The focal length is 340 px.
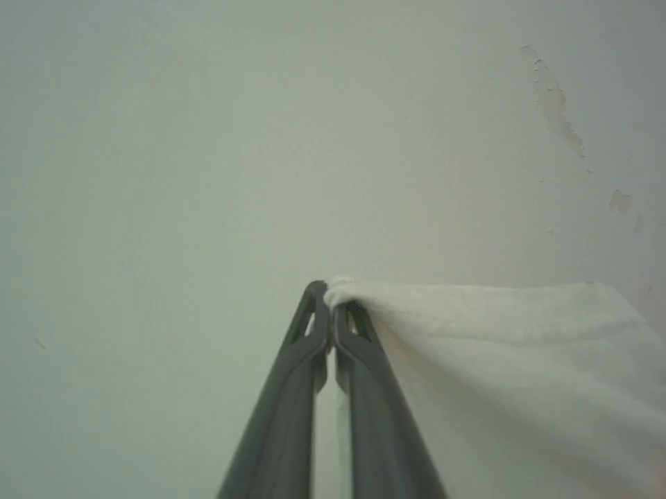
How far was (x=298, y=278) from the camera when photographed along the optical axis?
229 millimetres

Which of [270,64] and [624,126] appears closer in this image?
[624,126]

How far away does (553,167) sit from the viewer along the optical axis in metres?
0.211

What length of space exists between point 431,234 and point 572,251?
9.1cm

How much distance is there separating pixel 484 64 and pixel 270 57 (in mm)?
174

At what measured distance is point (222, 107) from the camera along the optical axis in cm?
28.1

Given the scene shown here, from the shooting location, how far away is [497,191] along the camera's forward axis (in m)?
0.205

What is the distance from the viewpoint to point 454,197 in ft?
0.669

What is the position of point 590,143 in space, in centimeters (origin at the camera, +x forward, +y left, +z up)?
(21.9, -17.4, 7.1)

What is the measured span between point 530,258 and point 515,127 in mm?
86

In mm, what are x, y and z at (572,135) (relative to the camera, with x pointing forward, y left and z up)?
(217, -160, 76)

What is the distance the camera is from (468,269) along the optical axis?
0.649 feet

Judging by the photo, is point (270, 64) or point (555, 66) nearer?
point (555, 66)

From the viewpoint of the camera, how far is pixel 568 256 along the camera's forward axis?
20.5cm

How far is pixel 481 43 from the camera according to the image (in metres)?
0.220

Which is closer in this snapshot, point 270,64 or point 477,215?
point 477,215

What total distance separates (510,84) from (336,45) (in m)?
0.149
